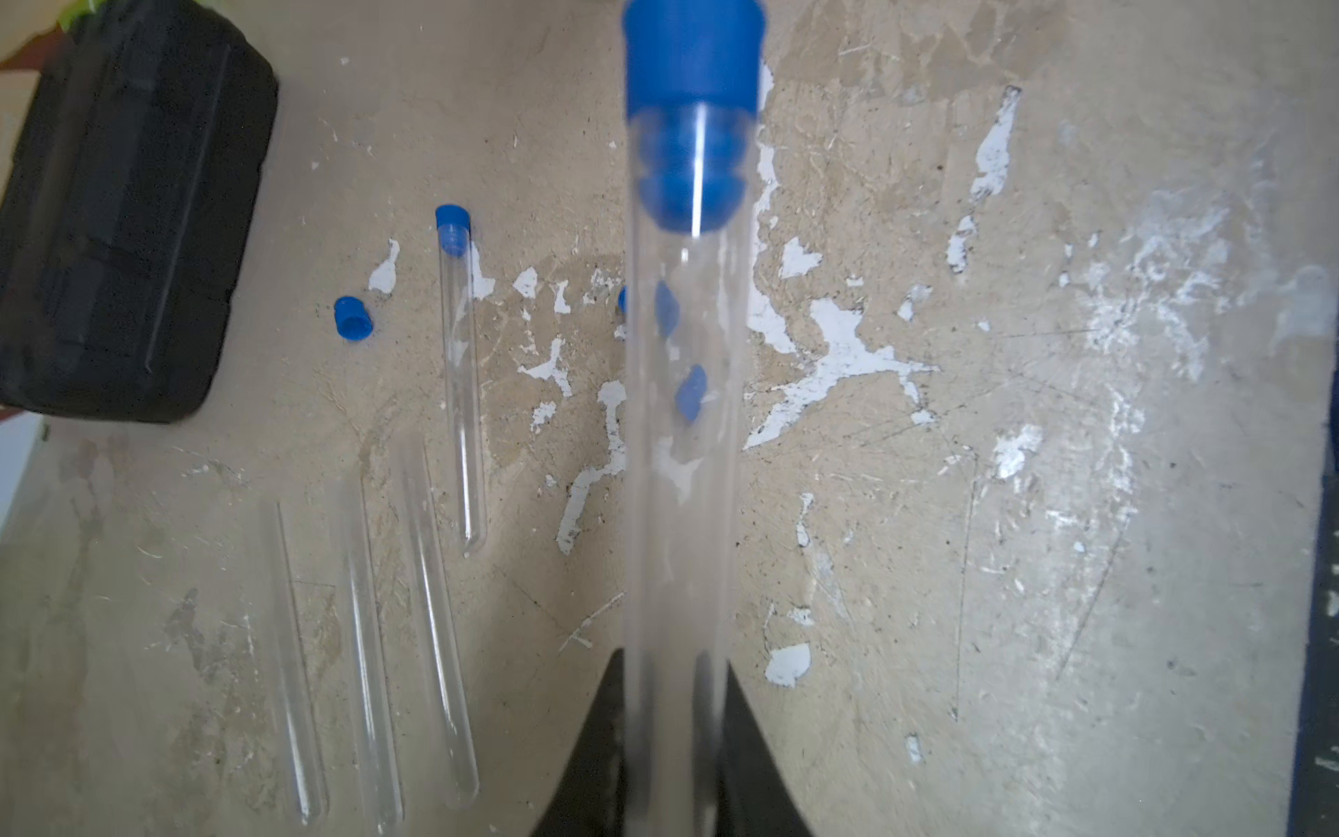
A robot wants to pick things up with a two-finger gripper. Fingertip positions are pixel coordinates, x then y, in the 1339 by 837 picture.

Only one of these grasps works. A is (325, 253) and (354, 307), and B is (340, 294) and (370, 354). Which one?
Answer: B

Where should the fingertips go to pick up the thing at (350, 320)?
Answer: [[333, 333], [391, 304]]

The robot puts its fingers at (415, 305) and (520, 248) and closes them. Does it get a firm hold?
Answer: No

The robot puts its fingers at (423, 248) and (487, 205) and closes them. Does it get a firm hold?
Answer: Yes

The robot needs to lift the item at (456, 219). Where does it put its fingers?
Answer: [[445, 200], [473, 310]]

